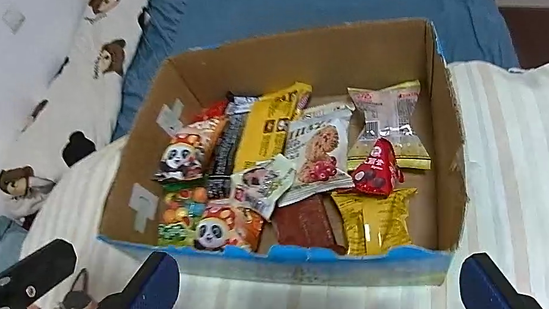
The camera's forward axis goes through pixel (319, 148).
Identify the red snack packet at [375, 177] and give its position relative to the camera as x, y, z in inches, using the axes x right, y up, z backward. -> (2.0, -0.9, -13.5)
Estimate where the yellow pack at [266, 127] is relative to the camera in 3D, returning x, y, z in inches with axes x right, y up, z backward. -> (-2.6, 1.3, -16.8)
